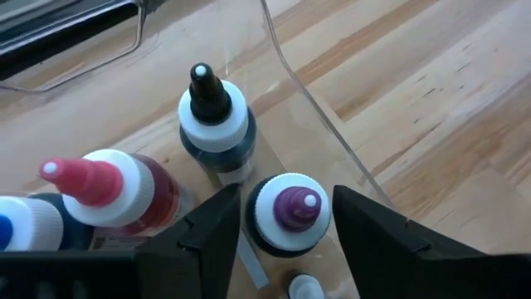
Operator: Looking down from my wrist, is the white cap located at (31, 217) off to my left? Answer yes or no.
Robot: yes
